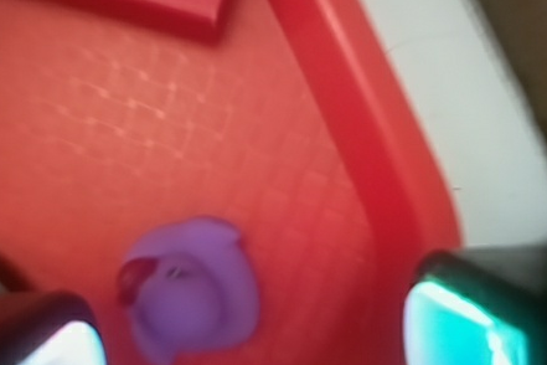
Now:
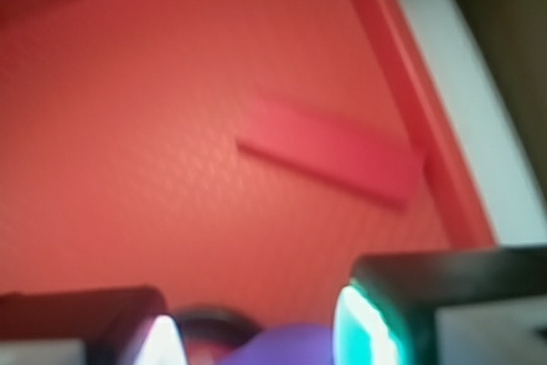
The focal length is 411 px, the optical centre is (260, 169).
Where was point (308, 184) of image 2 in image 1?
[47, 10]
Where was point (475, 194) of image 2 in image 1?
[351, 0]
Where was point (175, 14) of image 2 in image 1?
out of view
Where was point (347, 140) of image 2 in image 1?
out of view
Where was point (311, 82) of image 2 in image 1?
out of view
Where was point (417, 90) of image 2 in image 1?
out of view
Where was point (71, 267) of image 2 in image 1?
out of view
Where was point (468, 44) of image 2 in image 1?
out of view
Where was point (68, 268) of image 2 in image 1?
out of view
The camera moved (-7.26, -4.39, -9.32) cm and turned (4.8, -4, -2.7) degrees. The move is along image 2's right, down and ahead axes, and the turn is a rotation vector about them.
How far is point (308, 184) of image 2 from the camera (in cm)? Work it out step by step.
In image 1: (47, 10)
Lens distortion: too large to triangulate
Depth ≈ 20.9 cm
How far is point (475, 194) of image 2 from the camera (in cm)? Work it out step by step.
In image 1: (351, 0)
Lens distortion: small
Corrected for the turn = (351, 0) rotated by (-4.8, 4, 2.7) degrees = (385, 41)
Shift in y = 41 - 194 = -153 px
Pixels from centre = 41 - 169 = -128 px
Depth = (focal length × move down - pixels from centre × move ahead) / shift = (411 × (-4.39) - (-128) × (-9.32)) / (-153) = (-1804.29 - 1192.96) / (-153) = -2997.25 / (-153) = 19.6 cm
